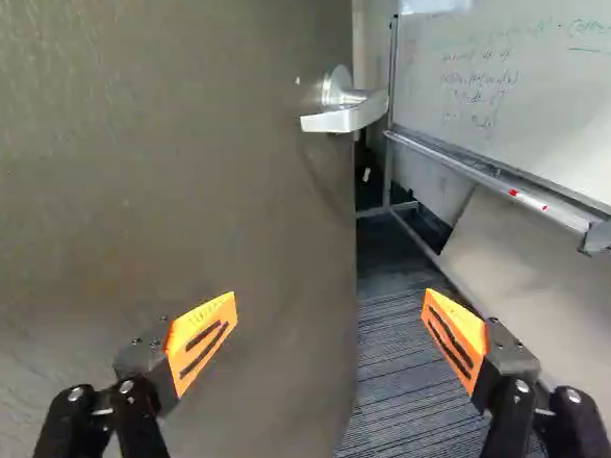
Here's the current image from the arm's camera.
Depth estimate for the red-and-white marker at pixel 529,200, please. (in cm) I'd estimate 68.0 cm.
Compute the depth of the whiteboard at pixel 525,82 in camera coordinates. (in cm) Roughly 69.1 cm.
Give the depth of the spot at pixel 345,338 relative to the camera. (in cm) Estimated at 60.3 cm.
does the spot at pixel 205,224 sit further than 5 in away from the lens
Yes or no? Yes
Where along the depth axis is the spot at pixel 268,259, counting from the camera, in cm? Estimated at 27.2 cm.
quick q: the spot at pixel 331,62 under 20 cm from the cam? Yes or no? No
